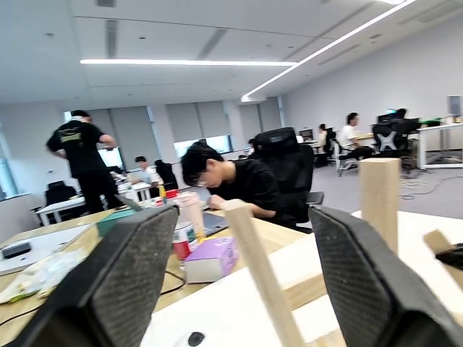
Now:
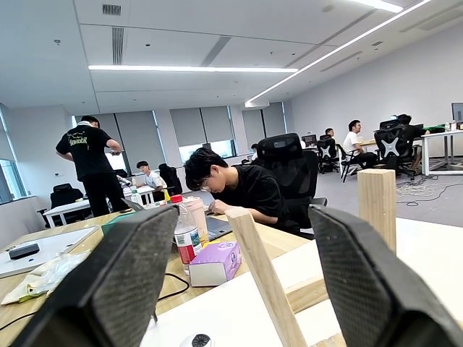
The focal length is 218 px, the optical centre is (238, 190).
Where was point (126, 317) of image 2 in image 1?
on the gripper
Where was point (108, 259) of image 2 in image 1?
on the gripper
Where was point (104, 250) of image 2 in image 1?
on the gripper
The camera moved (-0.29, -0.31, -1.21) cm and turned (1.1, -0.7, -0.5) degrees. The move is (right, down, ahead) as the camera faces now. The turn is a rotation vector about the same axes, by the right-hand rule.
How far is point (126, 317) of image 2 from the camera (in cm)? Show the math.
In image 1: it moves with the camera, so can't triangulate
Depth by eye ~ 5.9 cm
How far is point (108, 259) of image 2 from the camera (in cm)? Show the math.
In image 1: it moves with the camera, so can't triangulate
Depth by eye ~ 5.6 cm
